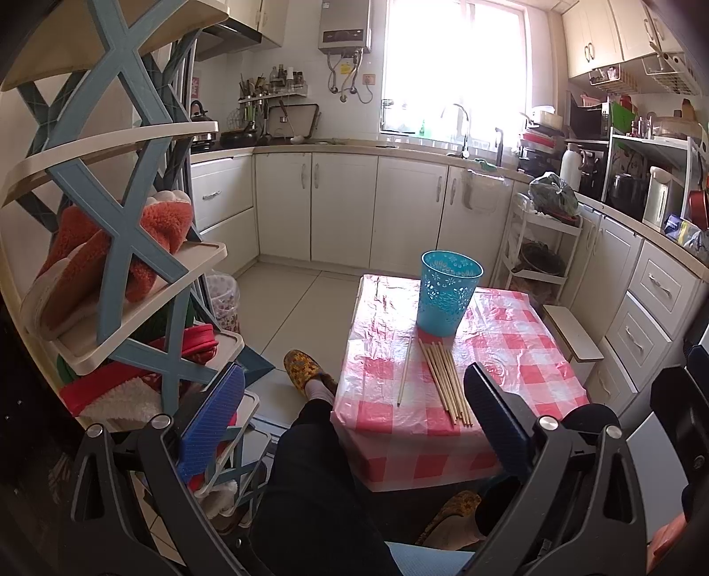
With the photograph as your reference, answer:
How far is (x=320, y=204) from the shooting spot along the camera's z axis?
152.9 cm

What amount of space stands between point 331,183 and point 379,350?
1.174 m

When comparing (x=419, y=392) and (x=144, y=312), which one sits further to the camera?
(x=419, y=392)

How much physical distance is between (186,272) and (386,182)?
4.270ft

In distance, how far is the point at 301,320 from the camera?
1.330m

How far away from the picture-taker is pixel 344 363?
0.495 metres

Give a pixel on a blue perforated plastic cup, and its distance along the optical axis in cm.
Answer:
(448, 293), 52.5 cm

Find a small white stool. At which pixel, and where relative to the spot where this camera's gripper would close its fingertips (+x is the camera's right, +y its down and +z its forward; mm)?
(572, 337), offset (904, 170, 710)

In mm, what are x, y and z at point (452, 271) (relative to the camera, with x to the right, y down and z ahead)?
(234, -38, 612)

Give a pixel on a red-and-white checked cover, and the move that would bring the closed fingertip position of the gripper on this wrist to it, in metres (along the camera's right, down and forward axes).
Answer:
(510, 355), offset (0.358, 0.118, 0.402)

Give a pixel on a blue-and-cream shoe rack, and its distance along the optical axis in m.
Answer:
[133,266], 0.203 m

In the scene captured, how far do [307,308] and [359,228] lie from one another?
21.46 inches

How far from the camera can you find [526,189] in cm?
121.5

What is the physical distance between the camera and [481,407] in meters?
0.092

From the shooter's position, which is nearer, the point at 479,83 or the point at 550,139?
the point at 550,139

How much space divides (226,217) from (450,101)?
171.6 centimetres

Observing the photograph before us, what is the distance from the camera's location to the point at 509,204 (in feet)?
4.204

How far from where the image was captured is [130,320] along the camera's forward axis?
0.637 ft

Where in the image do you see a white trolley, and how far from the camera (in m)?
(545,248), 1.208 m

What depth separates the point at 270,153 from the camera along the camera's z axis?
1.430 meters

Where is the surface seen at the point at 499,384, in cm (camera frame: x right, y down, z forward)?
(28.9, 19.1, 45.8)

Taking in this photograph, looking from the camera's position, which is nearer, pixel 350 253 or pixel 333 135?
pixel 350 253
